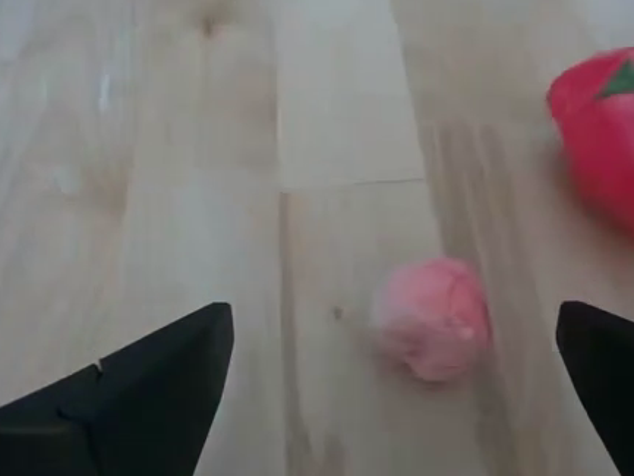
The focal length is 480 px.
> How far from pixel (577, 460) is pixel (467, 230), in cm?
Around 6.7 centimetres.
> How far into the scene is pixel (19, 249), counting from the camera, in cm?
Roughly 14.6 centimetres from the viewpoint.
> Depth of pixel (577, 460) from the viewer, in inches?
Depth: 4.2 inches.
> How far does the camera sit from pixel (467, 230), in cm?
14.0 centimetres from the camera.
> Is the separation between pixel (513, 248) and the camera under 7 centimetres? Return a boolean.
false
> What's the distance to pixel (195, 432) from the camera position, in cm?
I'd say 9.0 centimetres.
